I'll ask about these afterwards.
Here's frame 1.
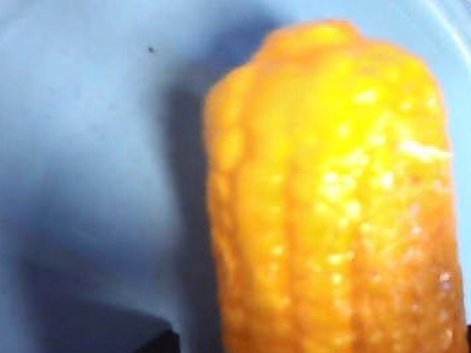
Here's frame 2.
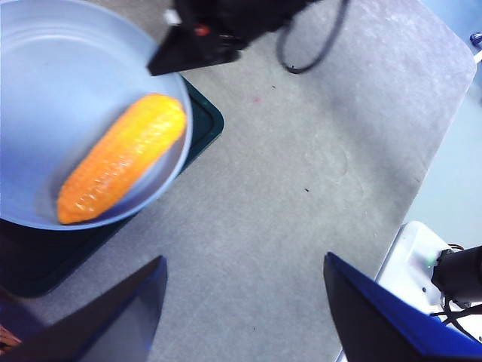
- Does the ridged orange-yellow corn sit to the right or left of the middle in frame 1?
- right
